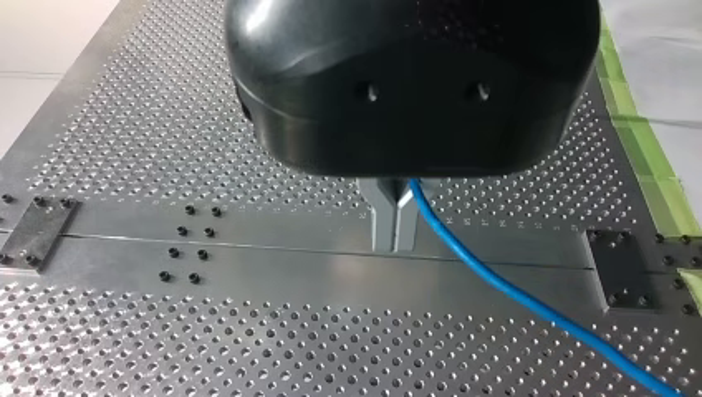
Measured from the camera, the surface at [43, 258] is 52.5 centimetres away.
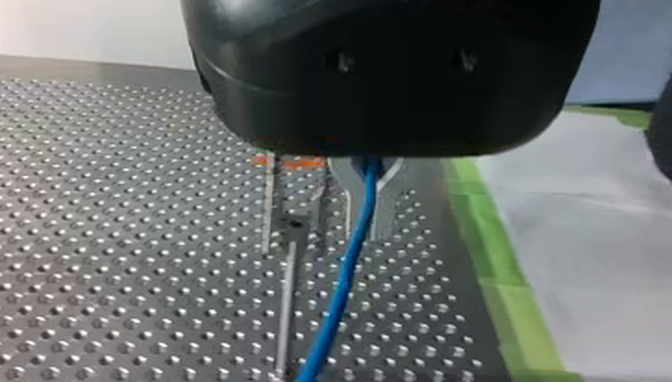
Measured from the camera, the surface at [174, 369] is 34.7 centimetres away.
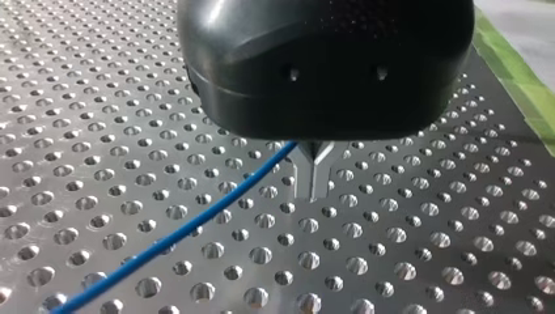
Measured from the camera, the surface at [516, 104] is 30.0 centimetres away.
